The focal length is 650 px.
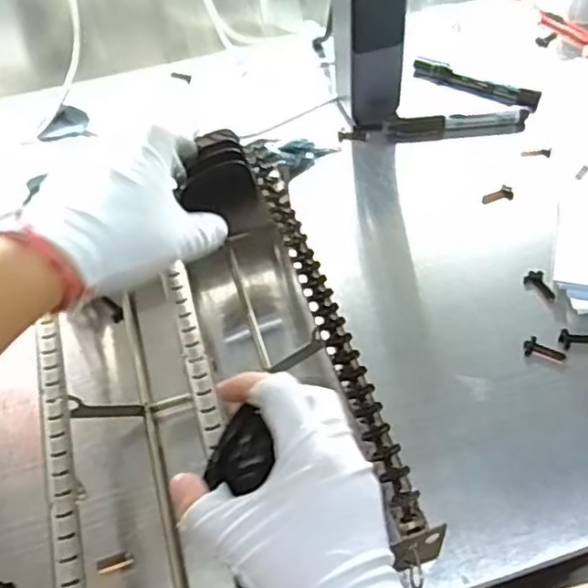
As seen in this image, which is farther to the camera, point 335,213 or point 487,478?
point 335,213

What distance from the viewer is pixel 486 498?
405mm

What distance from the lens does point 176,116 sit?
0.72 meters

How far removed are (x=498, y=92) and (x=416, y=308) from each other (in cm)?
24.2

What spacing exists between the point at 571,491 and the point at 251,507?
0.742 ft

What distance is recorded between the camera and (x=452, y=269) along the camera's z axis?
688 mm

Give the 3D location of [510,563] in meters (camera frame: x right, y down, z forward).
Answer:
(0.129, 0.160, 0.376)

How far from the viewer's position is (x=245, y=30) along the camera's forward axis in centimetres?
76.5

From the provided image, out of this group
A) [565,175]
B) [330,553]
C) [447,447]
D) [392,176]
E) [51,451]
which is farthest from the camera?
[392,176]

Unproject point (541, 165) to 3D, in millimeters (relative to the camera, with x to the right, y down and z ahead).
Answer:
(227, -117, 586)

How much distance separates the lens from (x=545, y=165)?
0.58m

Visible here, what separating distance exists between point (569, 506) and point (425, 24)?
55.6cm

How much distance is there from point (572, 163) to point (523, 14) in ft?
0.87

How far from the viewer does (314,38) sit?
2.405 ft

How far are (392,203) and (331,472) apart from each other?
0.47 metres

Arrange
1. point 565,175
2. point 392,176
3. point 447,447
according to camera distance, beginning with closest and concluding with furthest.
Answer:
point 447,447 → point 565,175 → point 392,176

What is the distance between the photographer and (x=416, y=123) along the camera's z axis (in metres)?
0.63

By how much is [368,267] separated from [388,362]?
11.3cm

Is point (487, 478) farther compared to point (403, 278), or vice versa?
point (403, 278)

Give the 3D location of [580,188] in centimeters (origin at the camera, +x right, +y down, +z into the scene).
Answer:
(24.9, -9.2, 55.5)

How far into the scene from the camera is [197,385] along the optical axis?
0.40 m

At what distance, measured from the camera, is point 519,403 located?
1.465 feet

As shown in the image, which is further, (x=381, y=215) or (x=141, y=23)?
(x=141, y=23)
